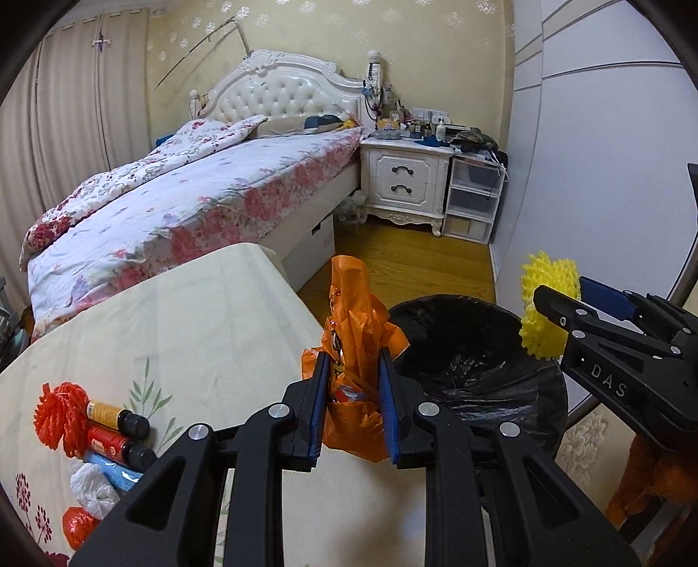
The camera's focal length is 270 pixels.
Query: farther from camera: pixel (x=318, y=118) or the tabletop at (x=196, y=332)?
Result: pixel (x=318, y=118)
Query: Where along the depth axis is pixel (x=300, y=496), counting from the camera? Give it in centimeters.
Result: ~12 cm
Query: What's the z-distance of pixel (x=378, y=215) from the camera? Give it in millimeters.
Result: ~1630 mm
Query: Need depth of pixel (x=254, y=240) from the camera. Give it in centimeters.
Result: ~76 cm
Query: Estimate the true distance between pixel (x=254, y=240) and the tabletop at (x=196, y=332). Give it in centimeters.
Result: ~59 cm
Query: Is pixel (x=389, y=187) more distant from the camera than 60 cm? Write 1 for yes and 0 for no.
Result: 1
